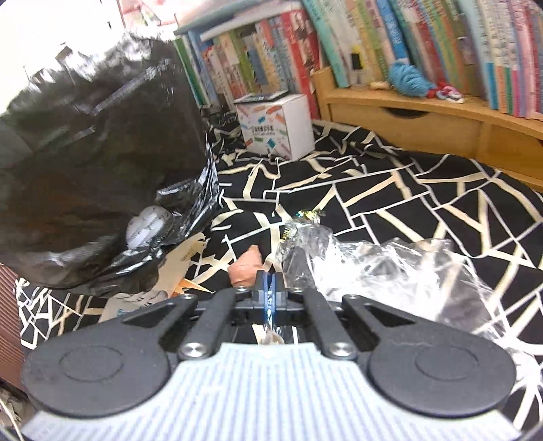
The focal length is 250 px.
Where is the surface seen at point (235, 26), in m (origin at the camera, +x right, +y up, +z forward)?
(-0.056, 0.324, 0.342)

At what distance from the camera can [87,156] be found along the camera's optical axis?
0.131 metres

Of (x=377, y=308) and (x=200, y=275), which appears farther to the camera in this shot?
(x=200, y=275)

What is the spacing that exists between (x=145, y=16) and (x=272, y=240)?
2.029ft

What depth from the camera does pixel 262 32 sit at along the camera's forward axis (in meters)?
0.341

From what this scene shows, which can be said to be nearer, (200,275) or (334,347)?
(334,347)

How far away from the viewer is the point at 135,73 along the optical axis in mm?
142

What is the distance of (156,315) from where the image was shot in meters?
0.072

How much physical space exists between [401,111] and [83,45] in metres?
0.365

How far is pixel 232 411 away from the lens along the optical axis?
0.117 feet

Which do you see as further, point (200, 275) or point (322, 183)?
point (322, 183)

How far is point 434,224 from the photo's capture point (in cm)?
23.1

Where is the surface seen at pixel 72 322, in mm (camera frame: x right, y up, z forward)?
(-283, -154, 258)

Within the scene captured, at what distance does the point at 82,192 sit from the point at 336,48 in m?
0.383

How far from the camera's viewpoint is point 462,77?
24.5cm

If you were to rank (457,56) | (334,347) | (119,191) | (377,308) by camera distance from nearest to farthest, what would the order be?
(334,347) → (377,308) → (119,191) → (457,56)

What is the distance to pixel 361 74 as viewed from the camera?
1.087 ft

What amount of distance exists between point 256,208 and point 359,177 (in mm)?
142

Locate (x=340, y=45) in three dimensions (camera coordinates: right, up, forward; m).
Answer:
(0.111, 0.262, 0.316)

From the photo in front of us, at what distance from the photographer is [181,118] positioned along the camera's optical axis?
7.98 inches

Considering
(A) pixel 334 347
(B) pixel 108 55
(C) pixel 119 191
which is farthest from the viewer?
(C) pixel 119 191

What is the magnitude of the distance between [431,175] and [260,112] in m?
0.270

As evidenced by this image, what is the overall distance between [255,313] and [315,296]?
23mm
